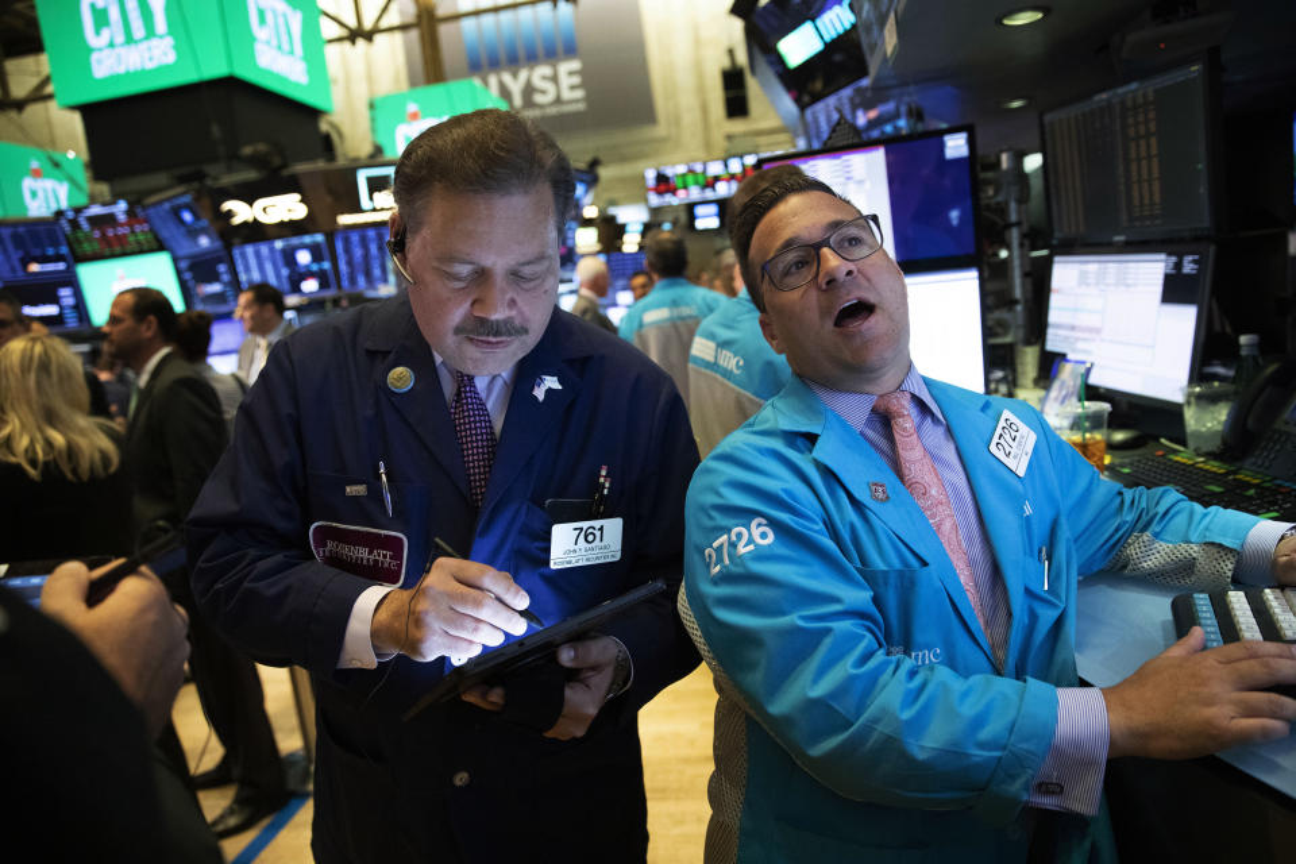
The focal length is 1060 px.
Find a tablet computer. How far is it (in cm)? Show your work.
Pixel: (529, 647)
Opposite edges: (405, 712), (664, 582)
Size in pixels = sqrt((664 - 405)^2 + (712 - 582)^2) = 290 px
Physical size: about 24.3 cm
Distance from the camera = focal length * physical size / size in pixels = 1060 * 24.3 / 290 = 88.8 cm
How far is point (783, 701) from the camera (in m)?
0.88
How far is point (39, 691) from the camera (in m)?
0.58
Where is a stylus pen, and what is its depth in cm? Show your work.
Pixel: (520, 612)
Opposite edges: (432, 537), (542, 627)
Size in pixels = sqrt((542 - 432)^2 + (627 - 537)^2) = 142 px
Physical size: about 13.9 cm
Distance from the camera = focal length * physical size / size in pixels = 1060 * 13.9 / 142 = 103.8 cm
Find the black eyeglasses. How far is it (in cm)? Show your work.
Pixel: (809, 254)
Opposite edges: (768, 277), (880, 227)
Size in pixels = sqrt((880 - 768)^2 + (277 - 227)^2) = 123 px
Physical size: about 13.2 cm
Distance from the camera = focal length * physical size / size in pixels = 1060 * 13.2 / 123 = 113.8 cm
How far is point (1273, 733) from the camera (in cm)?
81.2
